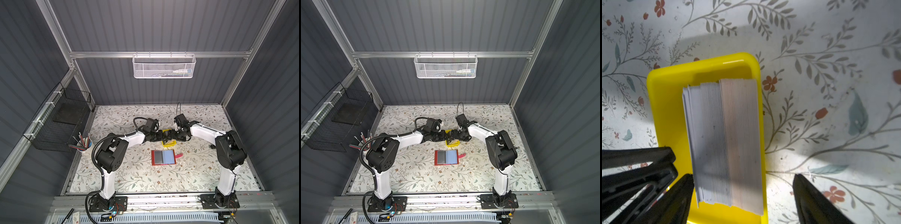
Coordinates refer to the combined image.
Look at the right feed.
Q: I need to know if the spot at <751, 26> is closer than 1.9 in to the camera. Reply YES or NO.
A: NO
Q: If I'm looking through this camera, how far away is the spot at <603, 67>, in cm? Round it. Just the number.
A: 17
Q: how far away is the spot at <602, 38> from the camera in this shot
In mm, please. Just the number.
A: 162
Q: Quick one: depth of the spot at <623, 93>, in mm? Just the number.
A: 169
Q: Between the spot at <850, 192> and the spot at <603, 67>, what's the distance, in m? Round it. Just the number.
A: 0.33
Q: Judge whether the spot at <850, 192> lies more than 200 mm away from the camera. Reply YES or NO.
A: NO
